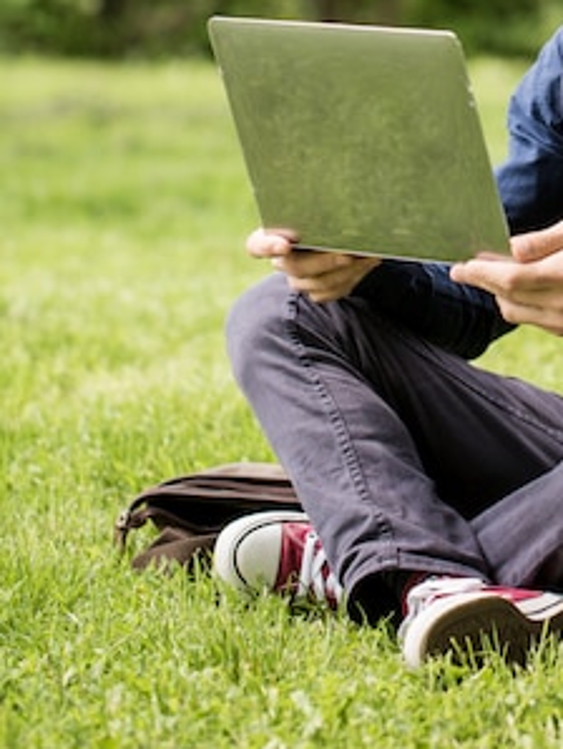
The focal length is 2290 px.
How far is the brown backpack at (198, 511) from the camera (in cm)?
371.9
